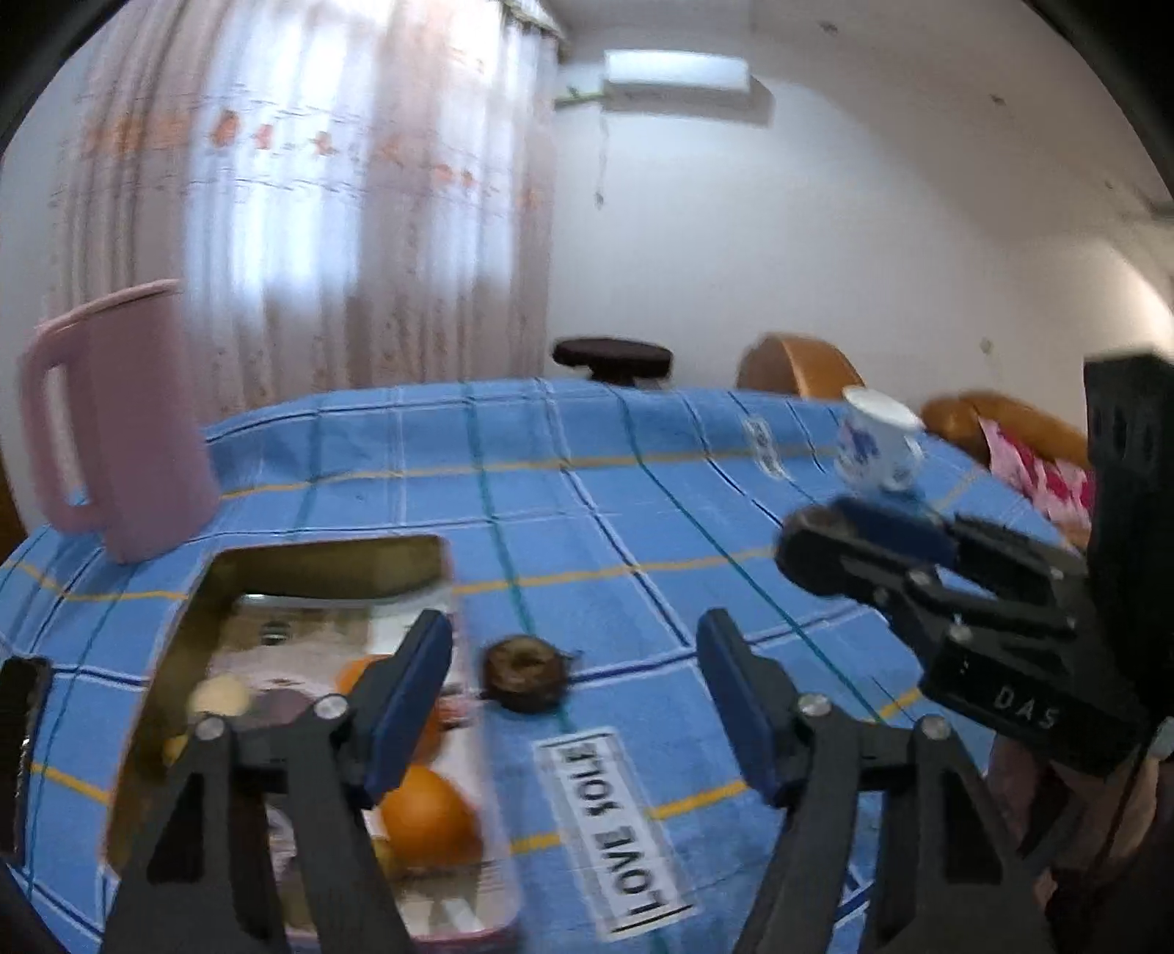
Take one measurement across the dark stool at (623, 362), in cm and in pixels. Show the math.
True size ≈ 57.8 cm
Opposite edges: (552, 353), (671, 368)
Size in pixels = √((671 - 552)² + (368 - 353)²) = 120 px
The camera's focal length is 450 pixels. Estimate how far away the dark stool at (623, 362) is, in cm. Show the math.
Distance = focal length × true size / size in pixels = 450 × 57.8 / 120 = 216.8 cm
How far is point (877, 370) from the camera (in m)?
2.190
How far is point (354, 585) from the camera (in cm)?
23.8
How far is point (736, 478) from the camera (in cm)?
43.1
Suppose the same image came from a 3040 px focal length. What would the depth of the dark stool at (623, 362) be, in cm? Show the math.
Distance = focal length × true size / size in pixels = 3040 × 57.8 / 120 = 1464.3 cm
